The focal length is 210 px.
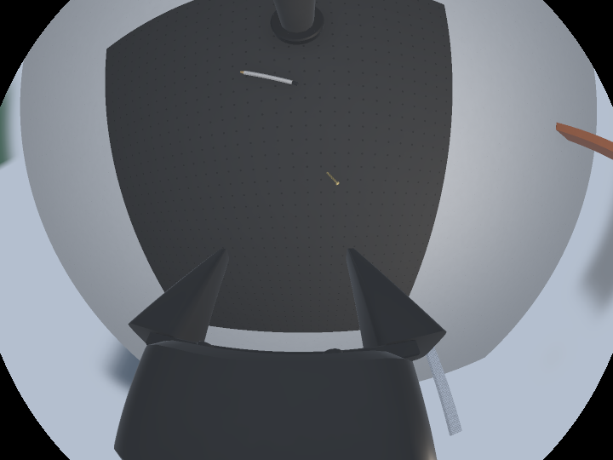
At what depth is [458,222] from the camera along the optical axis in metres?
1.27

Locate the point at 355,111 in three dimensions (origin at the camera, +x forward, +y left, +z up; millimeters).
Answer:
(312, -86, 208)

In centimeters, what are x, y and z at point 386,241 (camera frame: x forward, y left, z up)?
(44.5, -18.4, -2.6)

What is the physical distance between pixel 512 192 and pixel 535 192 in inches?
19.28

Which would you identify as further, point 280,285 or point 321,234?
point 280,285

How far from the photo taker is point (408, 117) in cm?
31.0

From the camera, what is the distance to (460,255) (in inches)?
56.24

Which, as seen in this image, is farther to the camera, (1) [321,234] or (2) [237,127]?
(1) [321,234]

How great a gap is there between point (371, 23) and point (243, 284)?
660 millimetres

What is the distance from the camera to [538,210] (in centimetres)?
117.0

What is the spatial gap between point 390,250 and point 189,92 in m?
0.55

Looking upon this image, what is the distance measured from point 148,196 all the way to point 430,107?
2.115 feet

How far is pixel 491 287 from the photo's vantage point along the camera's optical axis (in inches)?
66.27

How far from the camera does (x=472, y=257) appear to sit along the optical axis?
4.732ft

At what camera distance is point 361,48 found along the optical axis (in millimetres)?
251

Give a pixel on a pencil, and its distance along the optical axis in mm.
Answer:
[270, 77], 277 mm

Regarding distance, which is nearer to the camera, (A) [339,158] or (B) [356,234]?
(A) [339,158]

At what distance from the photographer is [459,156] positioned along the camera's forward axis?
1.03 meters
